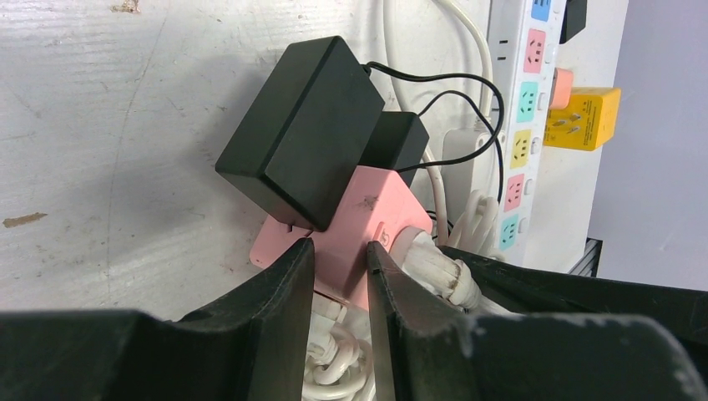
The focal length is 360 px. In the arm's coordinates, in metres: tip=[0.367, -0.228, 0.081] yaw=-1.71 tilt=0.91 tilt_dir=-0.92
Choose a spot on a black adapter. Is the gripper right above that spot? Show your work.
Black adapter: at (288, 159)
Going straight down, the gripper lands at: (339, 246)
Gap right in the picture ≈ -0.017 m
Gap up in the picture ≈ 0.037 m
Picture right, in the arm's axes = (cos(yaw), sin(yaw)) = (cos(-1.71), sin(-1.71)) = (-0.139, -0.990)
Picture up, in the arm's axes = (-sin(yaw), cos(yaw)) = (0.990, -0.139)
Move = gap right × picture right + gap up × picture up = -0.017 × (-0.139, -0.990) + 0.037 × (0.990, -0.139) = (0.039, 0.012) m
New position = tip + move = (0.367, -0.228) + (0.039, 0.012) = (0.406, -0.216) m
Distance to move = √(0.039² + 0.012²) = 0.041 m
Lined up (within 0.02 m)? 0.041 ≥ 0.02, so no
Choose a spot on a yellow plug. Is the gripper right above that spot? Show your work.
Yellow plug: at (579, 124)
Going straight down, the gripper lands at: (339, 246)
Gap right in the picture ≈ 0.370 m
Gap up in the picture ≈ 0.031 m
Picture right, in the arm's axes = (cos(yaw), sin(yaw)) = (cos(-1.71), sin(-1.71)) = (-0.139, -0.990)
Picture up, in the arm's axes = (-sin(yaw), cos(yaw)) = (0.990, -0.139)
Move = gap right × picture right + gap up × picture up = 0.370 × (-0.139, -0.990) + 0.031 × (0.990, -0.139) = (-0.021, -0.371) m
New position = tip + move = (0.367, -0.228) + (-0.021, -0.371) = (0.346, -0.599) m
Distance to move = √((-0.021)² + (-0.371)²) = 0.372 m
Lined up (within 0.02 m)? 0.372 ≥ 0.02, so no
